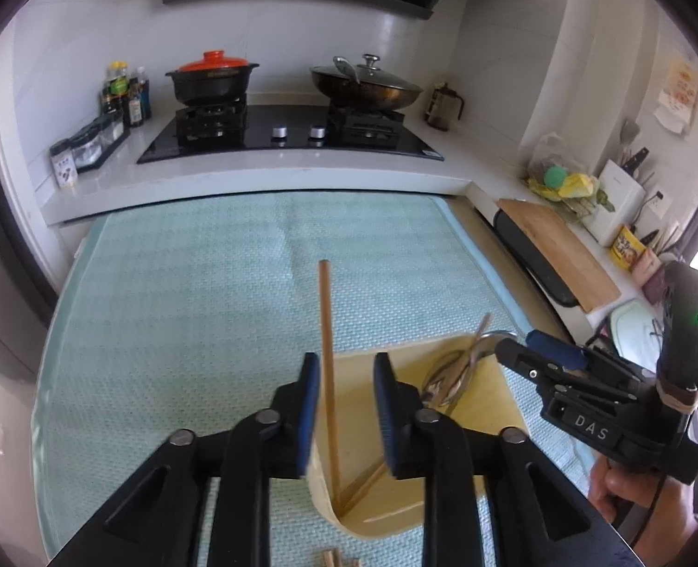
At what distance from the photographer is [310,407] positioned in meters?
0.09

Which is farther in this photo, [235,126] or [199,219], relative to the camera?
[235,126]

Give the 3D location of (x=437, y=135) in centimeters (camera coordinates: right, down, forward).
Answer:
(30.7, -51.1, 86.6)

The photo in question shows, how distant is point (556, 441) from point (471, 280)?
309mm

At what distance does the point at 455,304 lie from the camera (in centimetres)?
42.3

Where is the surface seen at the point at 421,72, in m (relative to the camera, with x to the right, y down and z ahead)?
(0.288, -0.826, 0.871)

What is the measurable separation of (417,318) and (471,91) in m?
0.92

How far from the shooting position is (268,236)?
44.8 centimetres

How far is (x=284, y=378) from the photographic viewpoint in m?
0.30

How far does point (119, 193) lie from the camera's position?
40.4cm

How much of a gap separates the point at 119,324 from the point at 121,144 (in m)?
0.59

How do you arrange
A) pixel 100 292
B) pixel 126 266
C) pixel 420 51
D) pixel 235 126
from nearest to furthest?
pixel 100 292 → pixel 126 266 → pixel 235 126 → pixel 420 51

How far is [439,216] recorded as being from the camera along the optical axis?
58.2 centimetres

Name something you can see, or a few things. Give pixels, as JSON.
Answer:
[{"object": "chopstick", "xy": [327, 352]}]

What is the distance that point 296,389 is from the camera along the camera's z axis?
3.72 inches

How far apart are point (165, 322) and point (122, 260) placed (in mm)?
164

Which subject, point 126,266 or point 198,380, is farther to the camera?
point 126,266

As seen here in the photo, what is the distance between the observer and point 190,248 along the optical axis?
401 millimetres
